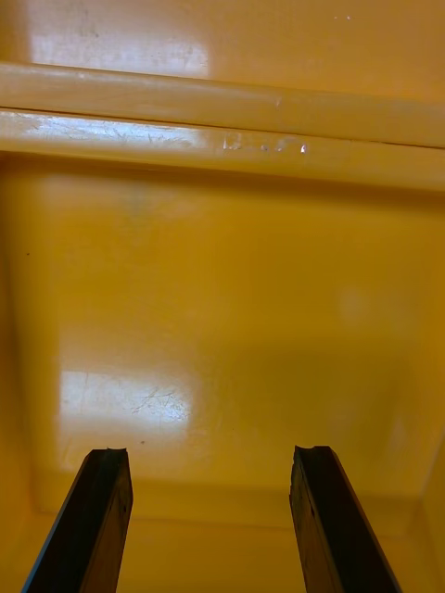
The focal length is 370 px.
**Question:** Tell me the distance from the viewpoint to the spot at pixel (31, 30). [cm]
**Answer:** It's roughly 18.0 centimeters from the lens.

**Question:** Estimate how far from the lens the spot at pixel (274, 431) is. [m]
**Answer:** 0.258 meters or so.

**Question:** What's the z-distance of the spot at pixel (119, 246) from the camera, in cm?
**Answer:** Estimated at 21.5 centimeters.

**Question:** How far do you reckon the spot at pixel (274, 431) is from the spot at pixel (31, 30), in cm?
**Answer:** I'd say 27.8 centimeters.

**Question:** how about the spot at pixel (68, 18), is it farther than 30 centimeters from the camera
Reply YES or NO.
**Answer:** NO

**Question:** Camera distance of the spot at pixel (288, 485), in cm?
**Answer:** I'd estimate 27.4 centimeters.

